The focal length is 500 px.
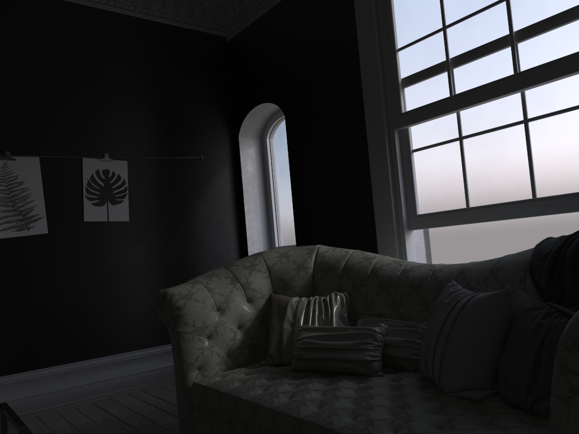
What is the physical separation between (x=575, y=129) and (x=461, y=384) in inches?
62.0

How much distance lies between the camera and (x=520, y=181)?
2.93 metres

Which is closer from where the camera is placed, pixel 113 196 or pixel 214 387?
pixel 214 387

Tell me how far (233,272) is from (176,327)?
529 mm

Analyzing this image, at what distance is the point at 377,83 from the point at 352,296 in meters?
1.59

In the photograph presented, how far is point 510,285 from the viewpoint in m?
2.30

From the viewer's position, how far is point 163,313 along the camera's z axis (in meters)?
3.05

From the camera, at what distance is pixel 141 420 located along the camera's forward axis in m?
3.56

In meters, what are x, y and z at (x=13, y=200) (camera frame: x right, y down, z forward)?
(-2.25, -0.22, 4.10)

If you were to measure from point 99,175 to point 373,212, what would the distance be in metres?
2.47

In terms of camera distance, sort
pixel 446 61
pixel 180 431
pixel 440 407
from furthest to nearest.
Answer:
pixel 446 61 → pixel 180 431 → pixel 440 407

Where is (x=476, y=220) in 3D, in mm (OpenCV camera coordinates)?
(1171, -40, 3132)

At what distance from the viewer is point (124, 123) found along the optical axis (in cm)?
472

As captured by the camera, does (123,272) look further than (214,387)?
Yes

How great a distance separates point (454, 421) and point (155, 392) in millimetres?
3164

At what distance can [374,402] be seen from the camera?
6.77 ft

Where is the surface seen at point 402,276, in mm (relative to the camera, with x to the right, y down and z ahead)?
(651, 283, 2893)

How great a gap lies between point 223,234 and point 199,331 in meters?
2.39

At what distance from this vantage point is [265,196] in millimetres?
5527

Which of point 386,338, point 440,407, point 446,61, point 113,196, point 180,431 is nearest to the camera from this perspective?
point 440,407

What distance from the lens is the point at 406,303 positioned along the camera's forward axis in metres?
2.77

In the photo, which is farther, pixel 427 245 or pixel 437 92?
pixel 427 245

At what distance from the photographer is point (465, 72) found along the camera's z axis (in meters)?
3.13
